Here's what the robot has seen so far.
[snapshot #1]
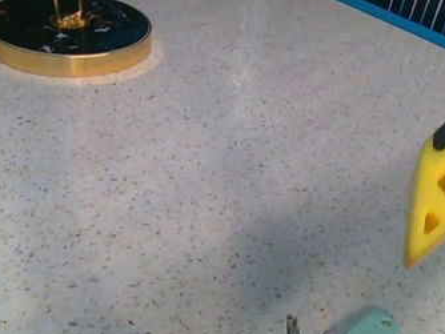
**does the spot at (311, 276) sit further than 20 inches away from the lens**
no

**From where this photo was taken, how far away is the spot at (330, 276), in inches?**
12.6

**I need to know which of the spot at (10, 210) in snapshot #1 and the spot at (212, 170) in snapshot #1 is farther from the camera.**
spot at (212, 170) in snapshot #1

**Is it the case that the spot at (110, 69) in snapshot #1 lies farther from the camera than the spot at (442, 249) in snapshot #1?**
yes

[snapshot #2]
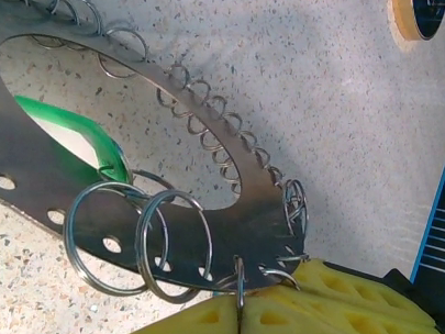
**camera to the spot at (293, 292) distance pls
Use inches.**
4.4

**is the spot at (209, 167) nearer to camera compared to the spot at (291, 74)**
yes

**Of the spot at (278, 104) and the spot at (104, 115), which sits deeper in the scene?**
spot at (278, 104)

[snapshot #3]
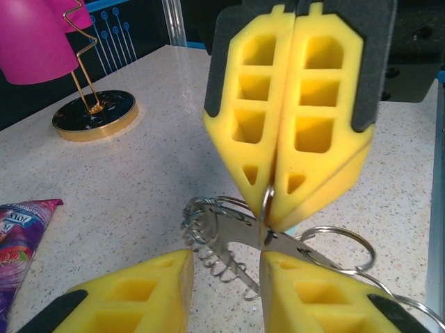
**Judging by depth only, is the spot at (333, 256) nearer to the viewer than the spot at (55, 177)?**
yes

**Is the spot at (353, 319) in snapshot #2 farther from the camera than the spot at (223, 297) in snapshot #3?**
no

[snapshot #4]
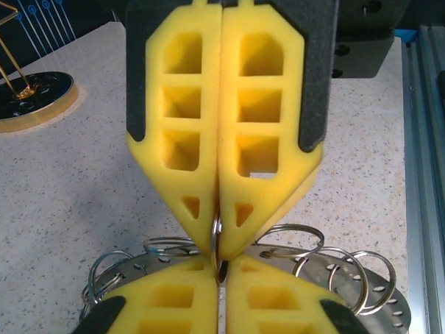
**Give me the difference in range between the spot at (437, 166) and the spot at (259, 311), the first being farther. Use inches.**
9.5

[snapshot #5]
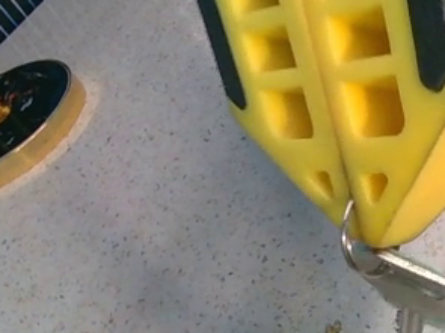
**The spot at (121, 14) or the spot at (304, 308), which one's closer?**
spot at (304, 308)

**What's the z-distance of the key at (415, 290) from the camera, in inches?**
4.3

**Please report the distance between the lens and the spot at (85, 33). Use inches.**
25.8

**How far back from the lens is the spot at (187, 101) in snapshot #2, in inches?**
9.0

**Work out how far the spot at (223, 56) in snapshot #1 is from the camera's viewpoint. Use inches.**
22.0

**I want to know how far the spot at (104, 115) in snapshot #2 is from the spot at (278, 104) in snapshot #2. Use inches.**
5.8

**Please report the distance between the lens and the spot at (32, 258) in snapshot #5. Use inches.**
16.8

